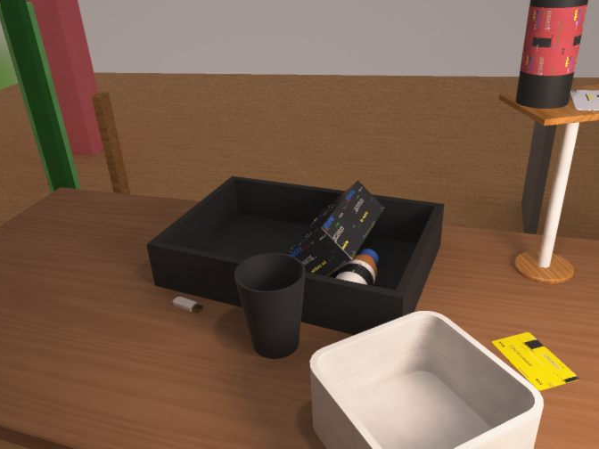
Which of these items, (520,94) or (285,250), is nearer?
(520,94)

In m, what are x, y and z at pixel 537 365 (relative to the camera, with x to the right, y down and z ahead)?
(0.277, 0.165, 0.649)

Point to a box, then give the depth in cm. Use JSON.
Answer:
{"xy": [338, 232], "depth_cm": 75.6}

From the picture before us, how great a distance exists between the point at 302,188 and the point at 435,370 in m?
0.406

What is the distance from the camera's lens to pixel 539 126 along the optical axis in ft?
7.492

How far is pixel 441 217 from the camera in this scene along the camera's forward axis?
854mm

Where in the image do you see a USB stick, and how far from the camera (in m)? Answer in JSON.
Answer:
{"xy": [187, 305], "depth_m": 0.762}

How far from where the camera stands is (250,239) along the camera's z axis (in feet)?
3.057

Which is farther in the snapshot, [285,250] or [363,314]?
[285,250]

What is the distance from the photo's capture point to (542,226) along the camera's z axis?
247.5cm

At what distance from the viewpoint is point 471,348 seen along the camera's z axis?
0.565 metres

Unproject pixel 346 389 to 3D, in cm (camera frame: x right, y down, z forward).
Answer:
(5.1, 18.2, 59.9)

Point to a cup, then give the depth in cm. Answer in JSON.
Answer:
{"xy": [273, 307], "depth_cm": 62.3}

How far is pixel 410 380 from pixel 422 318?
0.263 feet

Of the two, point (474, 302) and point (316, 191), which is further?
point (316, 191)

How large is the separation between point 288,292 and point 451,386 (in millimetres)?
208

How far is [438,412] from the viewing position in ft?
1.936

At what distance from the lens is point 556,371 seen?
63.9 centimetres

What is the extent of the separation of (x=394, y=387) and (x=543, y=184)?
70.66 inches

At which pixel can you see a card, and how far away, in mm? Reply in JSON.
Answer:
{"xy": [535, 361], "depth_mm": 655}

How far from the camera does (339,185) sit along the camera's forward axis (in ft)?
9.706
